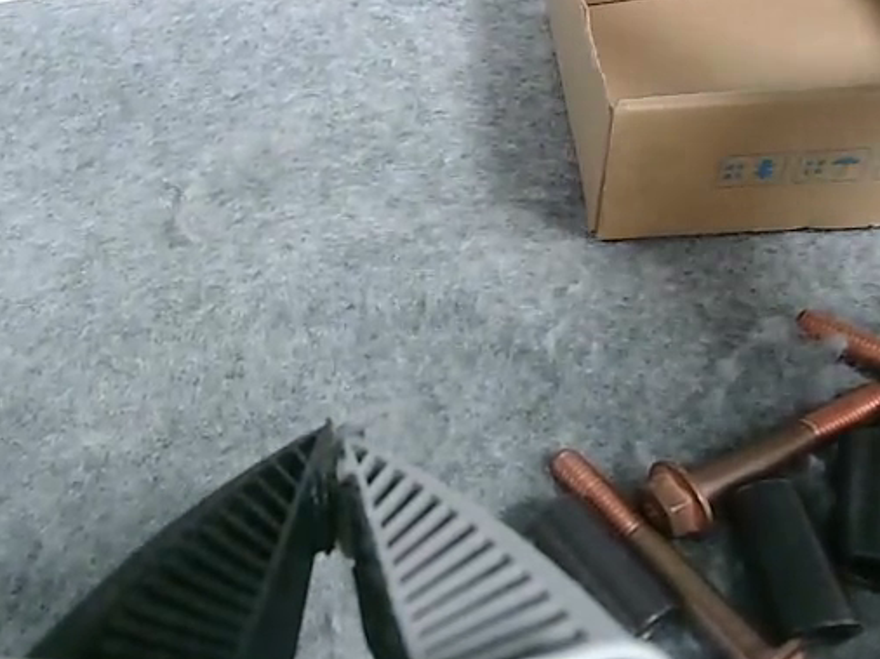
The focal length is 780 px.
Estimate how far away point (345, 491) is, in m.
0.118
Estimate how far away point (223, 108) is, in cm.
33.6
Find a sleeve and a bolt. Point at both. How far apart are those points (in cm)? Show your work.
Sleeve: at (790, 559), depth ≈ 17.4 cm
Bolt: at (673, 576), depth ≈ 18.0 cm
Difference in the image plane ≈ 2.4 cm
Depth difference = 18.0 - 17.4 = 0.6 cm
Total distance = sqrt(difference in the image plane^2 + depth difference^2) = sqrt(2.4^2 + 0.6^2) = 2.5 cm
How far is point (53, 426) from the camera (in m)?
0.240
